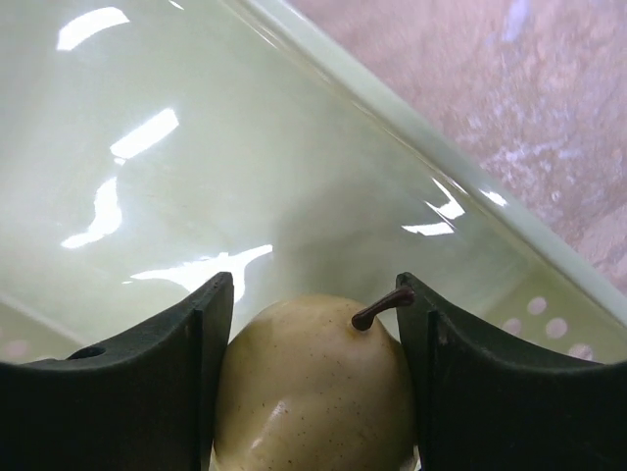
The picture puts the yellow pear at 313,392 at a depth of 99 mm.
Seen from the camera, point 117,173 lies at a depth of 173 mm.
Seen from the camera, point 175,357 lies at a depth of 85 mm.
Weighing point 157,448 against point 266,171 for camera distance, the nearer is point 157,448.
